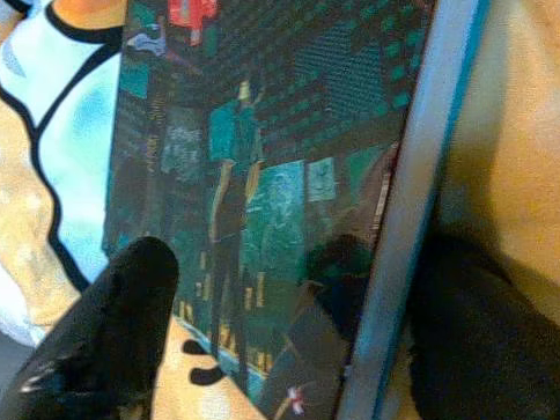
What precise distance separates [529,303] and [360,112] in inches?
1.66

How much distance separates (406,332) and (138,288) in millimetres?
54

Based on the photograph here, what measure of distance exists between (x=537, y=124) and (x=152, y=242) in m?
0.07

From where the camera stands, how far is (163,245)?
0.325 feet

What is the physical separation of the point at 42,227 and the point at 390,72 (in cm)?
18.3

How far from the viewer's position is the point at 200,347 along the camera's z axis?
145mm

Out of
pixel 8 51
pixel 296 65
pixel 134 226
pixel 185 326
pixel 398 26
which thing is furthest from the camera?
pixel 8 51

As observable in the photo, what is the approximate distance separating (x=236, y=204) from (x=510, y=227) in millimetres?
63

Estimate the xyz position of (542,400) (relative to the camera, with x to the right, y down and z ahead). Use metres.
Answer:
(0.034, 0.025, 0.061)

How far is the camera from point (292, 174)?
0.334 feet

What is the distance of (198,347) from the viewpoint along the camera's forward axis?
5.74 inches

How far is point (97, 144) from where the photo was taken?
187 mm

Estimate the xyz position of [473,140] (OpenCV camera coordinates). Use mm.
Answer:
(35, -12, 87)

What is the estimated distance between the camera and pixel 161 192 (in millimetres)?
153

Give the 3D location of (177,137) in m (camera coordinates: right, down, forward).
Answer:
(-0.032, -0.022, 0.145)

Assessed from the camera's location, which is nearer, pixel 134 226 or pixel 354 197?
pixel 354 197

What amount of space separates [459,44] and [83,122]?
15.8 cm

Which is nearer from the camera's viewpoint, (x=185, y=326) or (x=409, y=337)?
(x=409, y=337)

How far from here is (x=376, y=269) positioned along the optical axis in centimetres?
8.3

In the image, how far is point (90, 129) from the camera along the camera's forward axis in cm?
18.9

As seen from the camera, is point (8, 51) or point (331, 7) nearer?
point (331, 7)

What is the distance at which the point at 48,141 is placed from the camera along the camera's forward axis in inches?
7.95

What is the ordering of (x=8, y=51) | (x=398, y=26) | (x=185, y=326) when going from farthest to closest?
(x=8, y=51)
(x=185, y=326)
(x=398, y=26)
